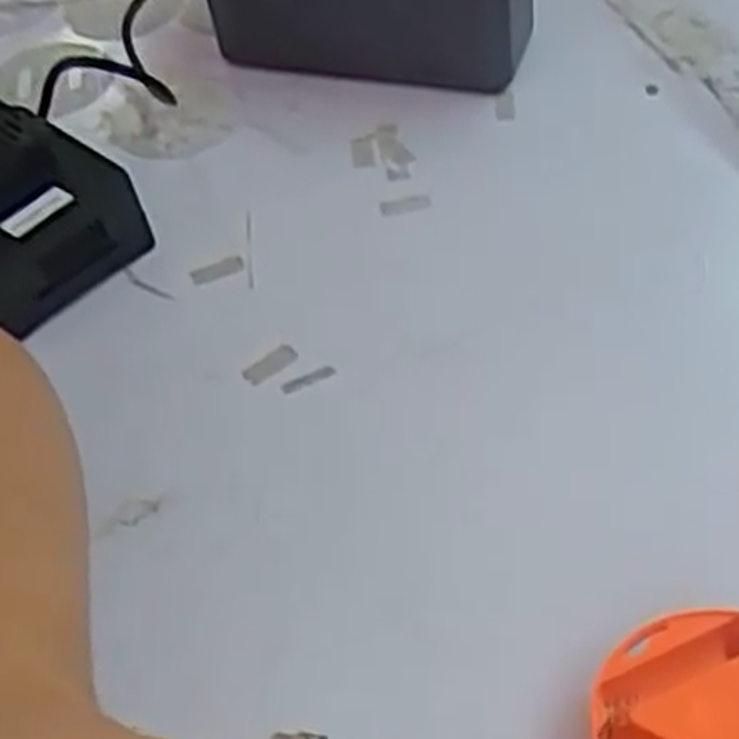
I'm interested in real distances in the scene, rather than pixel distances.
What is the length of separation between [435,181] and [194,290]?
0.103 metres

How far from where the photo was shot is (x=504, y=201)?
44.5cm

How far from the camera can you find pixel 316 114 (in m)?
0.484

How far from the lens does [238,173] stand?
18.35 inches

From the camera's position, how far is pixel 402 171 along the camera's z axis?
452 mm

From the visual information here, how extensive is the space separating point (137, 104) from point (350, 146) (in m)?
0.094

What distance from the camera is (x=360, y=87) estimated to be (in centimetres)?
49.1

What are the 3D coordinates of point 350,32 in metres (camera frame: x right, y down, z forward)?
(-0.006, -0.134, 0.478)

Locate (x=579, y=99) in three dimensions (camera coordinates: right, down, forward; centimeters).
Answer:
(8.8, -10.9, 46.9)

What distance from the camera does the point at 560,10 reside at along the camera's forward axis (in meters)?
0.511

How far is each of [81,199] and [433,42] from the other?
157mm

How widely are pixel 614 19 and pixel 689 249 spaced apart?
0.135 meters

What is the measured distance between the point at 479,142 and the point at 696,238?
0.097 meters

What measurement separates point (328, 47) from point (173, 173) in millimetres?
84

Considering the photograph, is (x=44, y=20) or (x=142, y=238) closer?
(x=142, y=238)

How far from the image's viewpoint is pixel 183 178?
1.541 ft

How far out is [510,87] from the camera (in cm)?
47.8

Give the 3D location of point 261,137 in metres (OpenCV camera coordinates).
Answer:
(-0.042, -0.092, 0.477)

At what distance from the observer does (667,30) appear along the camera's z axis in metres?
0.504
